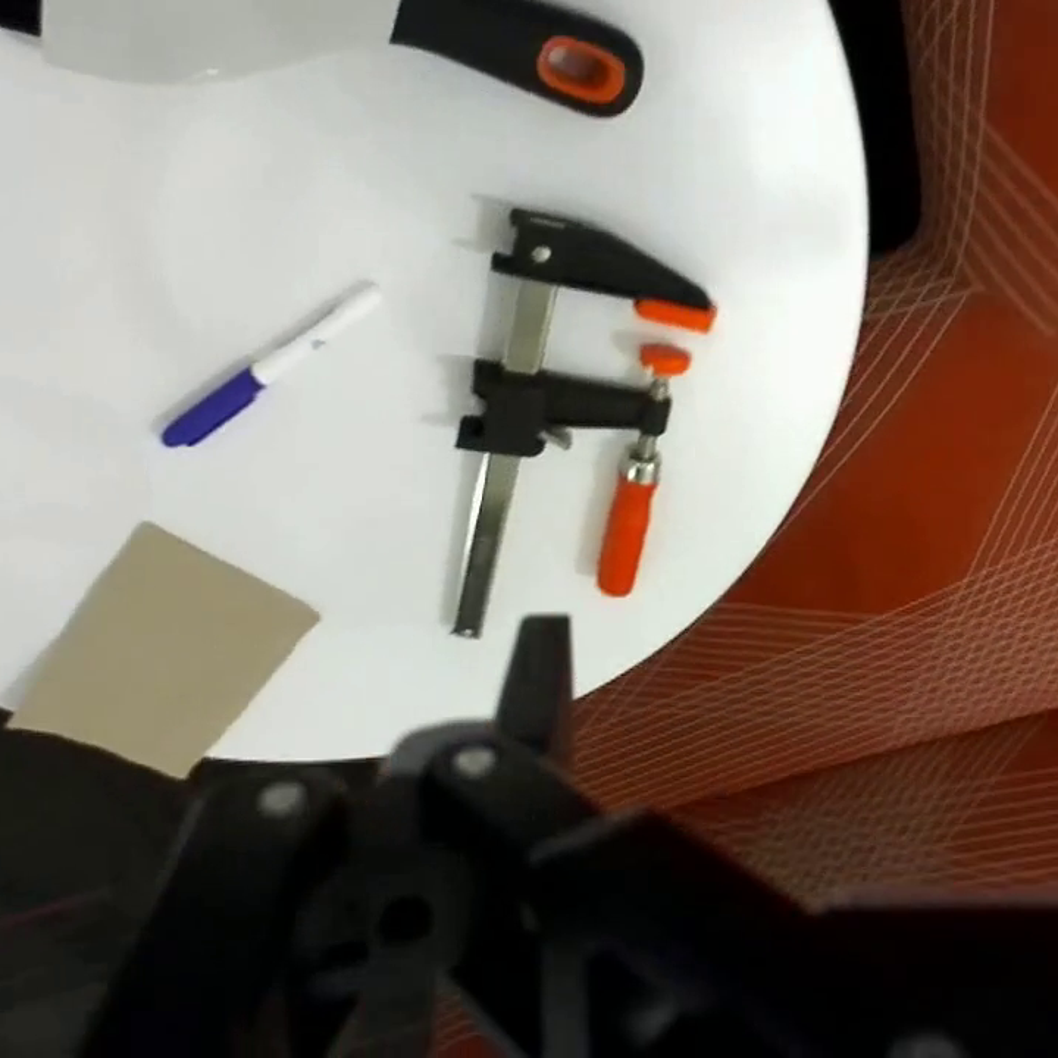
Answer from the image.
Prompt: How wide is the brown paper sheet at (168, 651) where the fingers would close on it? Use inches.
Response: approximately 4.3 inches

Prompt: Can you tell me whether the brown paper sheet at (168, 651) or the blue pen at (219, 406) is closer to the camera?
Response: the blue pen

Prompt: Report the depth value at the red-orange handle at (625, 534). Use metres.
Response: approximately 0.601 metres

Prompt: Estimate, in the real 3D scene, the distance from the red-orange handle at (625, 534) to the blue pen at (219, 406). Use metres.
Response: approximately 0.219 metres

